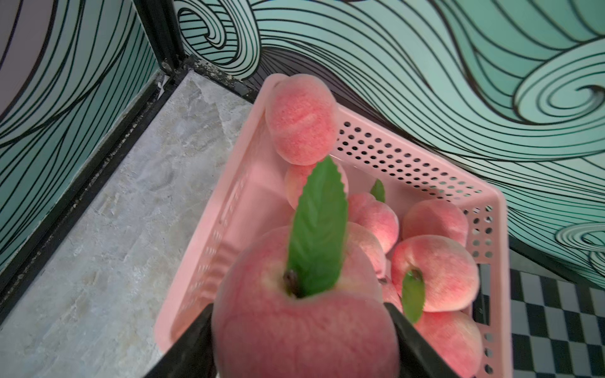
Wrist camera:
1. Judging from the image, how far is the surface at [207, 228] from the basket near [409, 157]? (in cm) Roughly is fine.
Approx. 25 centimetres
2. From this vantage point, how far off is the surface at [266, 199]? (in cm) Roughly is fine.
Approx. 27 centimetres
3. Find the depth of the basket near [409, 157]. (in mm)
Approx. 275 millimetres
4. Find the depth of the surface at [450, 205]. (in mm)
Approx. 276 millimetres
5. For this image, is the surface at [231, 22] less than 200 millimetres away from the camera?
No
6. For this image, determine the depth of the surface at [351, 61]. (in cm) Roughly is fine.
Approx. 25 centimetres
